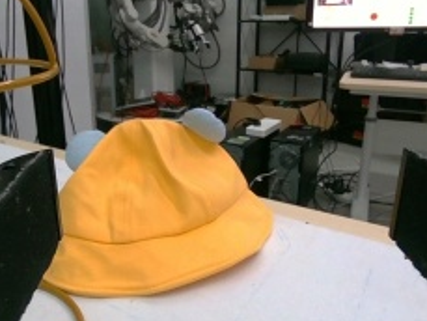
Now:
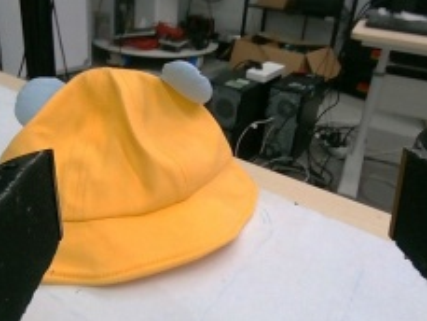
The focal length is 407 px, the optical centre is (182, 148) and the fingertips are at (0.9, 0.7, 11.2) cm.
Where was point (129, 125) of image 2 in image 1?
[162, 162]
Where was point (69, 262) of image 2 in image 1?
[122, 277]
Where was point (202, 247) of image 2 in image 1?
[232, 257]
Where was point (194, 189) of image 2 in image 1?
[220, 212]
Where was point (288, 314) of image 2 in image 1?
[312, 305]
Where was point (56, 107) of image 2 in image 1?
[100, 153]
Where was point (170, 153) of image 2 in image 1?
[198, 183]
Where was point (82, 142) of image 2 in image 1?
[124, 179]
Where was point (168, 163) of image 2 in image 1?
[197, 190]
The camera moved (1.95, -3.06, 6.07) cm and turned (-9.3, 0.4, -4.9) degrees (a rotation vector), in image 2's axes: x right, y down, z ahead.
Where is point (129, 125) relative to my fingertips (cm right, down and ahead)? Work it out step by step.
Match in image 1: (162, 162)
Lens distortion: small
Corrected for the turn = (162, 162) rotated by (9.3, -0.4, 4.9) degrees = (161, 94)
Parallax in x = 161 - 129 = 32 px
Pixels from centre = 161 - 182 = -21 px
Depth = (focal length · move right - pixels from centre · move ahead) / parallax = (407 · 1.95 - (-21) · 6.07) / 32 = (793.65 - (-127.47)) / 32 = 921.12 / 32 = 28.8 cm
Right of the camera = (x - centre x) · depth / focal length = (129 - 182) · 28.8 / 407 = -3.8 cm
Down from the camera = (y - centre y) · depth / focal length = (125 - 148) · 28.8 / 407 = -1.6 cm
From the fingertips = (right, down, depth) - fingertips = (-3.8, -1.6, 28.8) - (0.9, 0.7, 11.2) = (-4.7, -2.3, 17.6) cm
Between the fingers? no
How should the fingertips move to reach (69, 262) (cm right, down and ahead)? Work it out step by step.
Match in image 1: (122, 277)
Lens distortion: small
Corrected for the turn = (122, 277) rotated by (9.3, -0.4, 4.9) degrees = (114, 202)
Parallax in y = 202 - 262 = -60 px
Pixels from centre = 202 - 148 = 54 px
Depth = (focal length · move down - pixels from centre · move ahead) / parallax = (407 · (-3.06) - 54 · 6.07) / (-60) = (-1245.42 - 327.78) / (-60) = -1573.2 / (-60) = 26.2 cm
Right of the camera = (x - centre x) · depth / focal length = (69 - 182) · 26.2 / 407 = -7.3 cm
Down from the camera = (y - centre y) · depth / focal length = (262 - 148) · 26.2 / 407 = 7.3 cm
From the fingertips = (right, down, depth) - fingertips = (-7.3, 7.3, 26.2) - (0.9, 0.7, 11.2) = (-8.2, 6.6, 15.0) cm
Between the fingers? no
